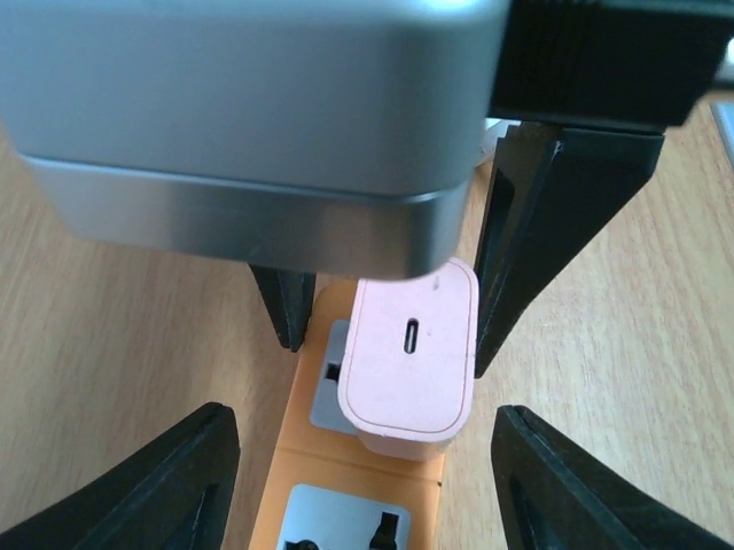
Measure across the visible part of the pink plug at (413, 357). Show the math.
True size ≈ 2.7 cm
Endpoints: (345, 353), (473, 362)
Apparent size = √((473 - 345)² + (362 - 353)²) = 128 px
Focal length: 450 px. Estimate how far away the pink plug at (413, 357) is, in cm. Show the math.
Distance = focal length · true size / apparent size = 450 · 2.7 / 128 = 9.5 cm
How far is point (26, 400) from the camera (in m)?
0.16
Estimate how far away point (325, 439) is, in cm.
13.0
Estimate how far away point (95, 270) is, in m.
0.19
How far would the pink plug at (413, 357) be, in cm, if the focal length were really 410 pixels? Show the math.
Distance = focal length · true size / apparent size = 410 · 2.7 / 128 = 8.6 cm
